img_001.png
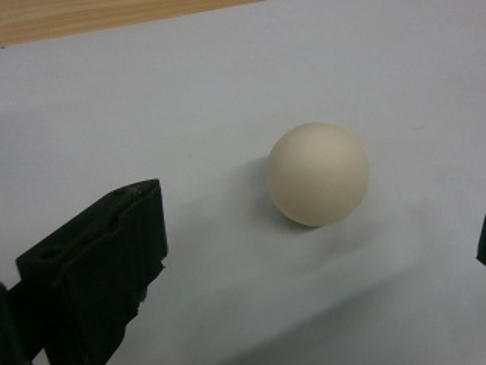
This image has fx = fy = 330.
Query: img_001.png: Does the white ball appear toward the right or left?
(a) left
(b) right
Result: b
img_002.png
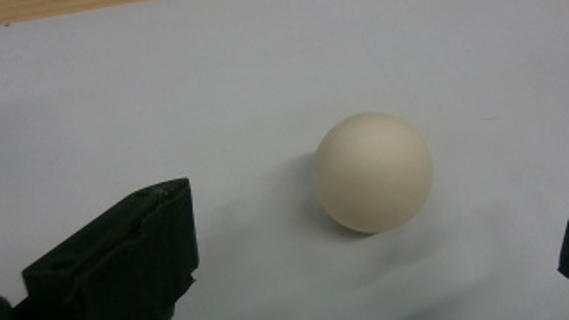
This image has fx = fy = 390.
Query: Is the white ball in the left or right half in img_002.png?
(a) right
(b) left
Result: a
